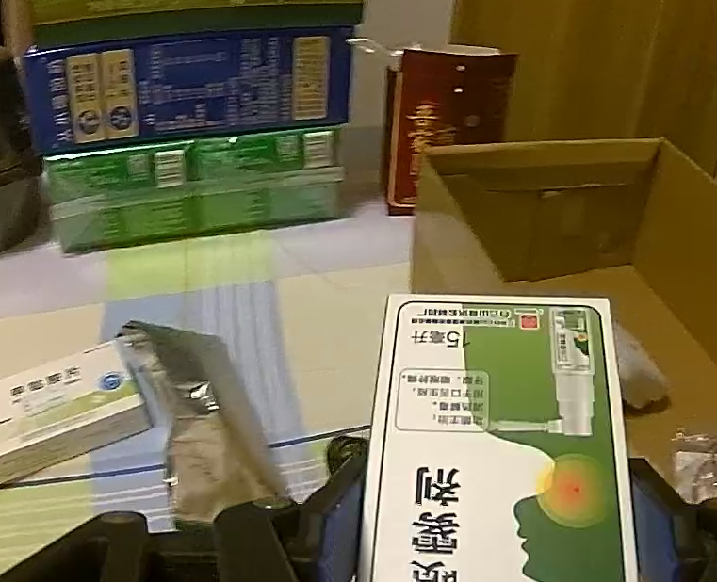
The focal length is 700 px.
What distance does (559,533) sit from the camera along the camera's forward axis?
12.4 cm

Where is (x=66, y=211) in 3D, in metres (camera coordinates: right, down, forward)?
(-0.260, -0.069, 0.579)

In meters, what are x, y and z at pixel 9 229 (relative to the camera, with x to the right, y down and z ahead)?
(-0.333, -0.057, 0.605)

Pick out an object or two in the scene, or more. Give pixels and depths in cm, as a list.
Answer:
- small white carton (60,408): 43.2 cm
- checked cloth (72,304): 55.7 cm
- silver pouch (201,426): 38.7 cm

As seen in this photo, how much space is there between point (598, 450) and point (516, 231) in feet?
1.423

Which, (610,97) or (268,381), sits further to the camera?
(610,97)

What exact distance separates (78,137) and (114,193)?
0.060m

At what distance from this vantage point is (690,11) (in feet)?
2.810

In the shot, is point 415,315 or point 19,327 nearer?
point 415,315

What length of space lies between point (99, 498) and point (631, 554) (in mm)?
370

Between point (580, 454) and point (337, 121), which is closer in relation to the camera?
point (580, 454)

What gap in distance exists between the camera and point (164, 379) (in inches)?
16.04

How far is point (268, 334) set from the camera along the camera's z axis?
0.535 m

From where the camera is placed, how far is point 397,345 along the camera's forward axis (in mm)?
158

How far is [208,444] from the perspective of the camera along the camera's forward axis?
15.03 inches

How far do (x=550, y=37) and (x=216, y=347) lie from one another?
1.967 feet

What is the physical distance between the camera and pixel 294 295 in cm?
57.5

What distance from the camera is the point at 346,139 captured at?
2.397 feet
